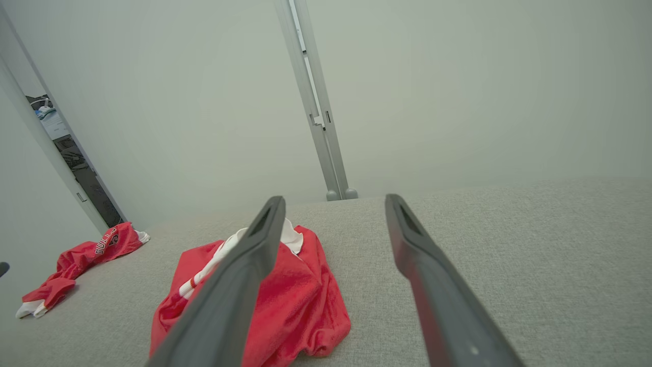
What's the 3D distance pixel (x=87, y=306) to pixel (x=127, y=201)?
[a] 161.0 centimetres [b] 50.3 centimetres [c] 90.0 centimetres
[c] 90.0 centimetres

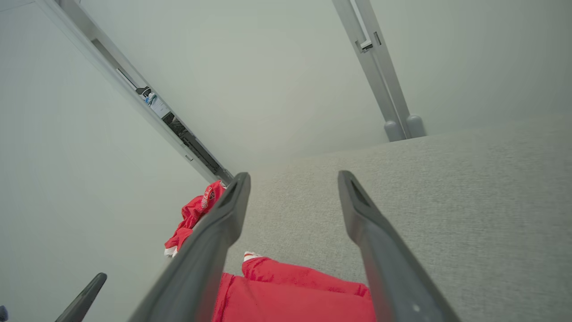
What's the 3D distance pixel (x=221, y=225) to pixel (x=380, y=261)?
[a] 5.4 centimetres [b] 1.6 centimetres [c] 0.9 centimetres [d] 3.0 centimetres
[a] 5.4 centimetres

